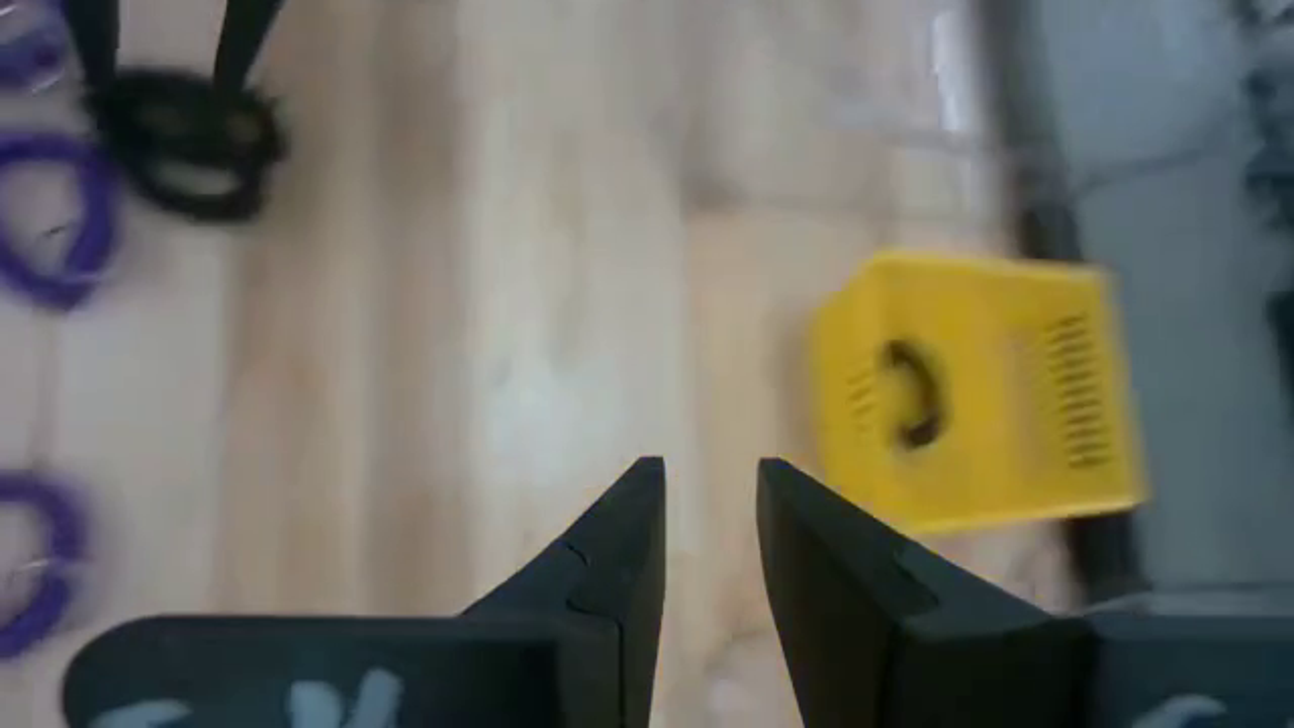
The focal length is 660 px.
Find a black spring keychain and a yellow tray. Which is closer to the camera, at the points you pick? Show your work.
Black spring keychain: pixel (176, 118), depth ≈ 21.6 cm
Yellow tray: pixel (977, 433), depth ≈ 34.5 cm
Depths: 21.6 < 34.5
Closer: black spring keychain
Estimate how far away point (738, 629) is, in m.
0.28
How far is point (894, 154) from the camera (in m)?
0.36
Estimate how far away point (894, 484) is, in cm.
25.2
